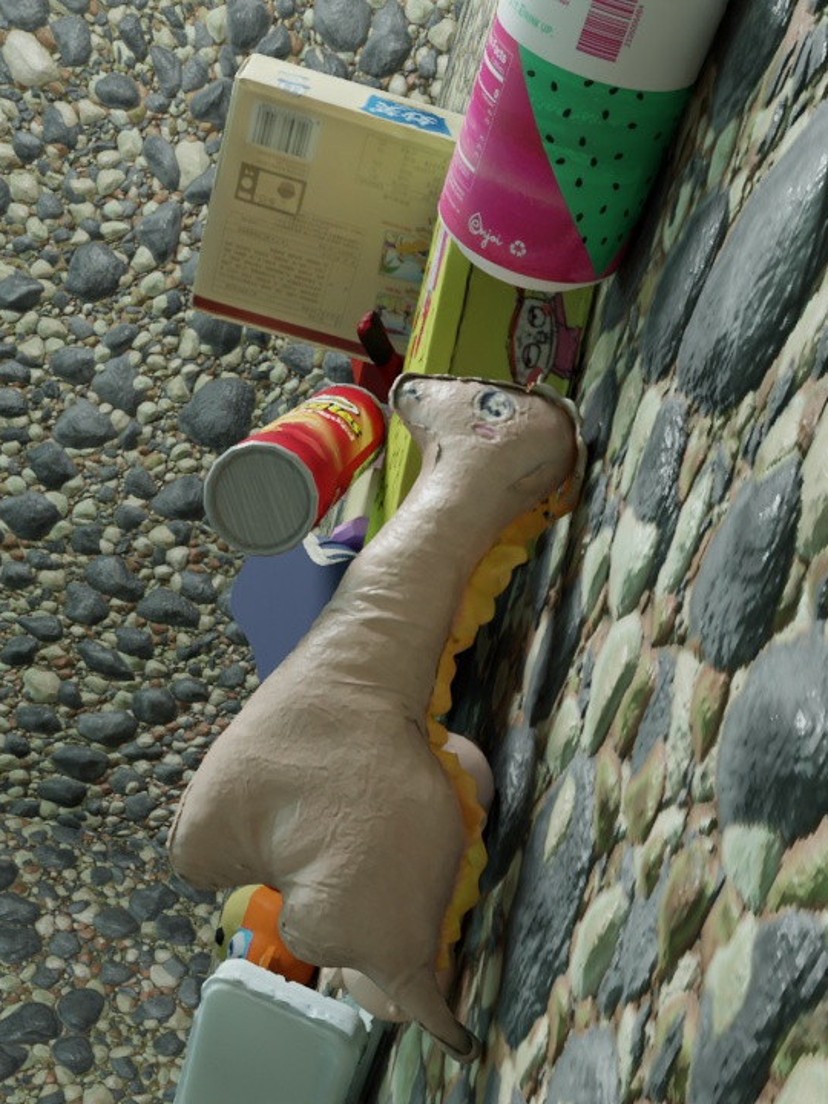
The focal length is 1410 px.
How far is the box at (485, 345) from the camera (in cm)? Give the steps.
Edge pixels: (445, 225), (370, 533)
Actual span parallel to the image plane ≈ 16.5 cm
Span in the image = √((445 − 370)² + (533 − 225)²) = 317 px
Depth = focal length × actual span ÷ span in the image = 1410 × 16.5 ÷ 317 = 73.4 cm
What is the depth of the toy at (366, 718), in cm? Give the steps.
Edge pixels: (479, 378), (365, 1011)
Actual span parallel to the image plane ≈ 27.0 cm
Span in the image = √((479 − 365)² + (1011 − 378)²) = 643 px
Depth = focal length × actual span ÷ span in the image = 1410 × 27.0 ÷ 643 = 59.2 cm
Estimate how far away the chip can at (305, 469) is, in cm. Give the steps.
Edge pixels: (220, 538), (368, 391)
Actual span parallel to the image plane ≈ 10.3 cm
Span in the image = √((368 − 220)² + (538 − 391)²) = 209 px
Depth = focal length × actual span ÷ span in the image = 1410 × 10.3 ÷ 209 = 69.5 cm
